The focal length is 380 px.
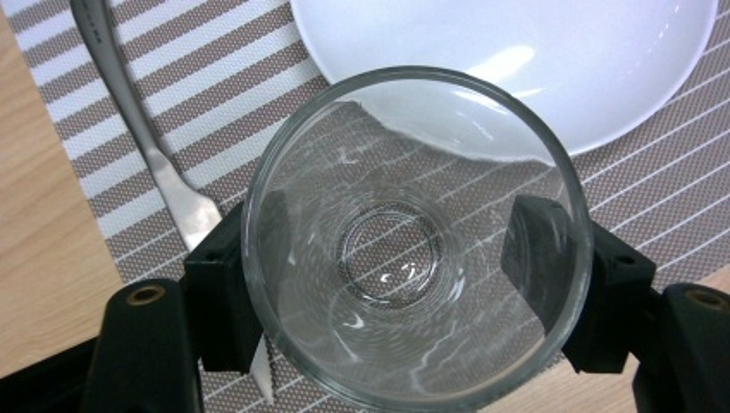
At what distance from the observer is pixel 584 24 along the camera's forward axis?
18.1cm

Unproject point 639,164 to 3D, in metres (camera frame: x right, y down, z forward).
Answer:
(0.131, -0.020, 0.177)

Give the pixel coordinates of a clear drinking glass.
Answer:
(417, 241)

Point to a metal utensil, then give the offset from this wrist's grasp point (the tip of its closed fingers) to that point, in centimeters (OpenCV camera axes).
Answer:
(138, 121), offset (-12.3, -5.0, 7.2)

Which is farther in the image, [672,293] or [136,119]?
[136,119]

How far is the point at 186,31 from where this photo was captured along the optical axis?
19.4cm

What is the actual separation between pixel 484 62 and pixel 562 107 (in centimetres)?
4.2

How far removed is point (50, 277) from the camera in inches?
7.02

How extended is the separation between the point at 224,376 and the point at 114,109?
14.4 cm

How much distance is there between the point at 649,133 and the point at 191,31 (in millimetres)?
235

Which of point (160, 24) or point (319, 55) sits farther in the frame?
point (160, 24)

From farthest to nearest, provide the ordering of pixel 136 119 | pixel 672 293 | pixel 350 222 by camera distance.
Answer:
pixel 136 119, pixel 350 222, pixel 672 293

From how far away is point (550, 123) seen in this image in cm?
17.0

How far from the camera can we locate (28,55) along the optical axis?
0.640 feet

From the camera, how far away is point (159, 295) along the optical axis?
6.9 centimetres

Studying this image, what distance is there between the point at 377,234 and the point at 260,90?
94 mm

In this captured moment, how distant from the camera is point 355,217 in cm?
16.6

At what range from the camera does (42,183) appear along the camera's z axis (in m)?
0.185

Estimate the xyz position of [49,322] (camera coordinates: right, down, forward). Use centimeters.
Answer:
(-14.9, 5.5, 17.5)
